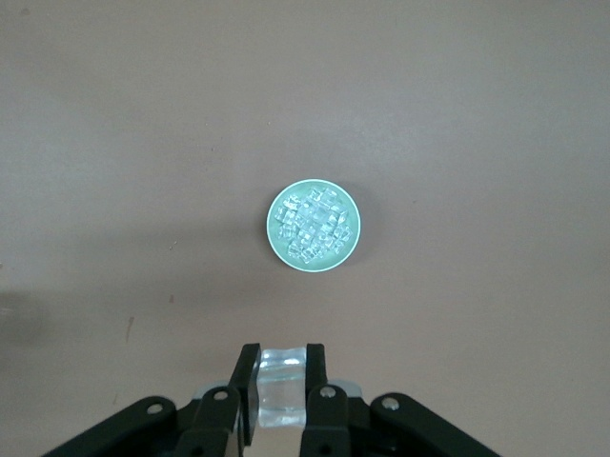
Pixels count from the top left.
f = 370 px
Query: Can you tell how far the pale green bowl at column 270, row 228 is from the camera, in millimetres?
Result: ~540 millimetres
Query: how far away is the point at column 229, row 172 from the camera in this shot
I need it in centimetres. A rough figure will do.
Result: ~57 centimetres
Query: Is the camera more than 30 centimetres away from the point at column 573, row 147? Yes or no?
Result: yes
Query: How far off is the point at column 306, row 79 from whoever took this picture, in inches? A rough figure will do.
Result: ~22 inches
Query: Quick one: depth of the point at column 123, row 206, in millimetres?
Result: ~577 millimetres
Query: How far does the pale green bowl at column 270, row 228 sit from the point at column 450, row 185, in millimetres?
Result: ~286 millimetres
